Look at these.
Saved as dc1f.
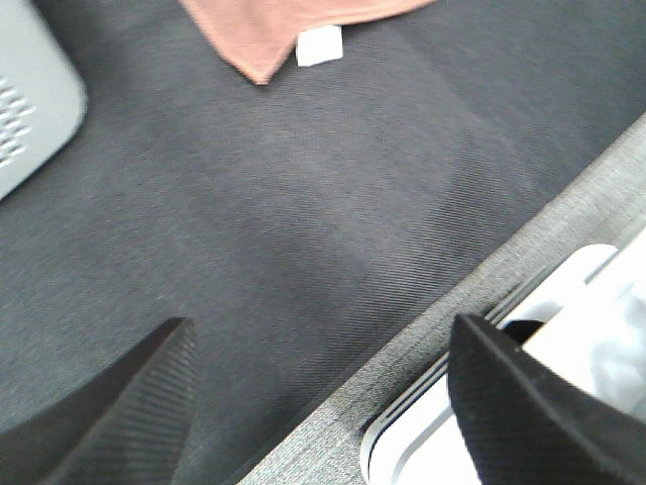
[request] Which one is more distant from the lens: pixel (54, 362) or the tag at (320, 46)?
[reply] the tag at (320, 46)
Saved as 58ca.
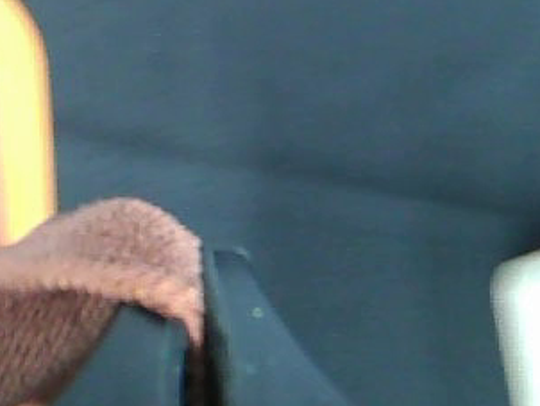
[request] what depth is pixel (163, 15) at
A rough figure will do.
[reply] 61 centimetres
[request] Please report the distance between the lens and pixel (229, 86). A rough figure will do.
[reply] 63 centimetres
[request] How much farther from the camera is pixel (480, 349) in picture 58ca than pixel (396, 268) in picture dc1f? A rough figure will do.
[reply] 40 centimetres
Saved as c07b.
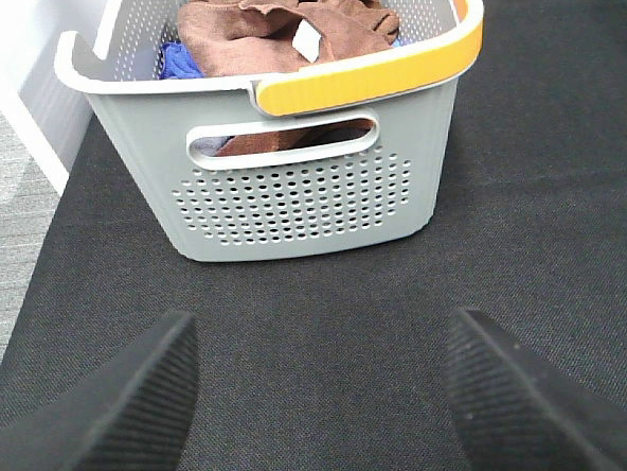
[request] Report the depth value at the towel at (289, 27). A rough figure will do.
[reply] 51 centimetres
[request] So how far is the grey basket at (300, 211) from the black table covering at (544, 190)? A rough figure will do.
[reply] 23 centimetres
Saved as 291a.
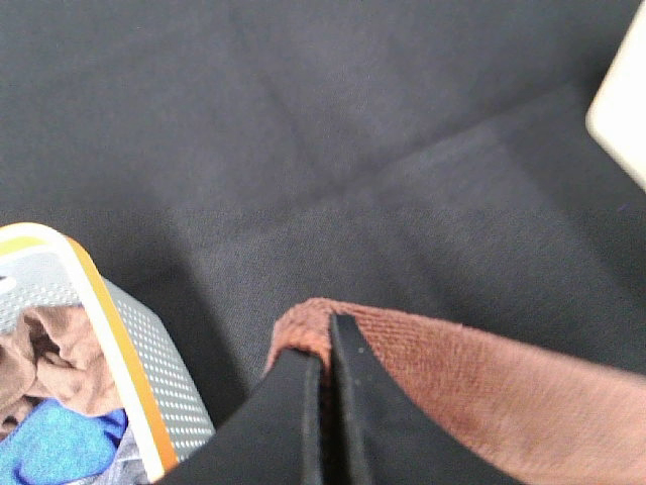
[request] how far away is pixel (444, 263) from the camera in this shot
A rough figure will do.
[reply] 51 centimetres
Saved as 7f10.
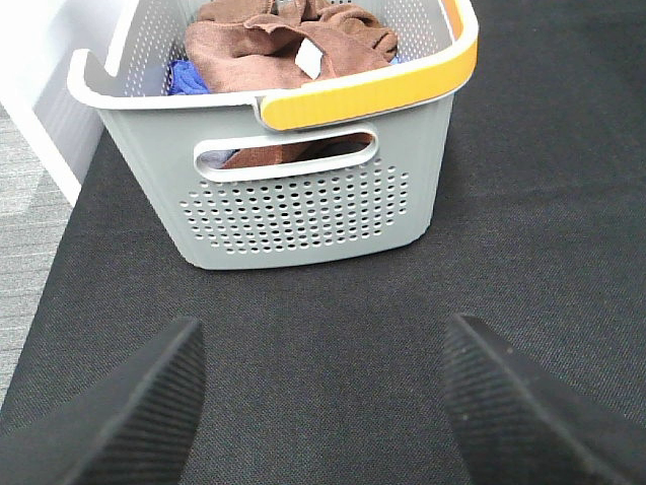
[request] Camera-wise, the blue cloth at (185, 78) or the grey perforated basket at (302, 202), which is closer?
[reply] the grey perforated basket
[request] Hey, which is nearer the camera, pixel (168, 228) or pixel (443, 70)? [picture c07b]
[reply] pixel (443, 70)
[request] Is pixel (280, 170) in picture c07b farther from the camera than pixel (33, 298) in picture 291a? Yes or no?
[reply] no
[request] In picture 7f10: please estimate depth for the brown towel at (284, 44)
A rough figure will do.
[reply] 50 centimetres
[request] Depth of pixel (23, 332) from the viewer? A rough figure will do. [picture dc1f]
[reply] 31 centimetres
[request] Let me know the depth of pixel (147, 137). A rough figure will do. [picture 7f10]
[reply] 32 centimetres
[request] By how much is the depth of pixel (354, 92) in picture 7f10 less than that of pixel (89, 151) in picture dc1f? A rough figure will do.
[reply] 5 centimetres
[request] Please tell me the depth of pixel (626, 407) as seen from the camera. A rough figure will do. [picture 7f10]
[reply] 35 centimetres
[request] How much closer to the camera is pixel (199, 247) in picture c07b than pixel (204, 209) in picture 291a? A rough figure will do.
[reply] 14 centimetres
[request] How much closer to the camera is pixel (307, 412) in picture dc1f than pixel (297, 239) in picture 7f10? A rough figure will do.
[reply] 10 centimetres
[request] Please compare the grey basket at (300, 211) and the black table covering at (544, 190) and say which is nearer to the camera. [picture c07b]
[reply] the grey basket
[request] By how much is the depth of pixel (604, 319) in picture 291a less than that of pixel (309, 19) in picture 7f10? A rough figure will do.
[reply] 11 centimetres
